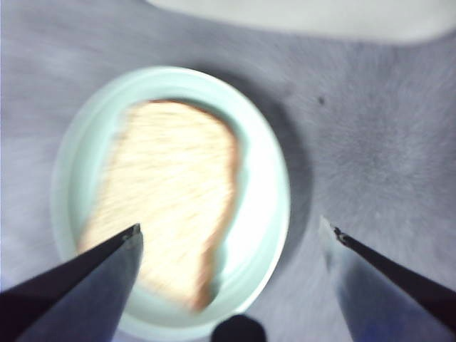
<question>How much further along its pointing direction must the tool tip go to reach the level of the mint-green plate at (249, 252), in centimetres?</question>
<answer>Approximately 7.2 cm.</answer>
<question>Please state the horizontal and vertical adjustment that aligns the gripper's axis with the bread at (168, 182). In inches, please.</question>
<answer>It's 1.9 in left and 0.8 in down.</answer>
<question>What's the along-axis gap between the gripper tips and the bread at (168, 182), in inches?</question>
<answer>That'd be 3.9 in.</answer>
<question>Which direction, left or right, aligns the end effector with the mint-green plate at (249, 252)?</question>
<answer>I'd say right.</answer>
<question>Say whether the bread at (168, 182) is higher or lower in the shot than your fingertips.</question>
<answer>In the shot, the bread at (168, 182) appears higher than the fingertips.</answer>
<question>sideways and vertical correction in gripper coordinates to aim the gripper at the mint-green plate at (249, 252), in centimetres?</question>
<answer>Go 1.1 cm right and 6.2 cm down.</answer>
